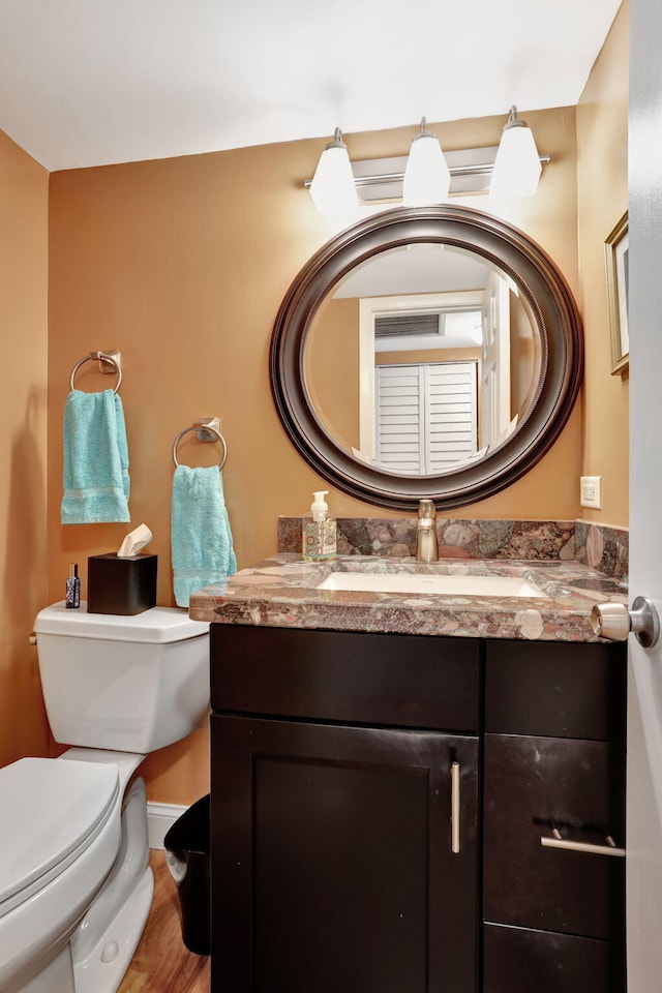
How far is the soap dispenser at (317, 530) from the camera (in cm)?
141.9
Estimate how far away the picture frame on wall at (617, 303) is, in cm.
115.3
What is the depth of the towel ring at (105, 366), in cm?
169.0
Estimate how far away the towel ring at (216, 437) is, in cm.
162.2
